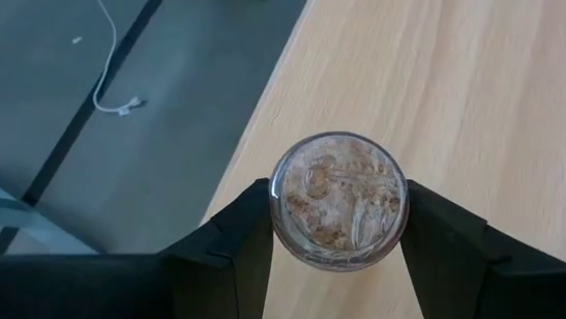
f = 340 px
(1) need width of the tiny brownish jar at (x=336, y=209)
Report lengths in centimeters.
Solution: ~3.8 centimeters.
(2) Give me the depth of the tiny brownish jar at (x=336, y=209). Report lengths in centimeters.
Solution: ~8.8 centimeters.
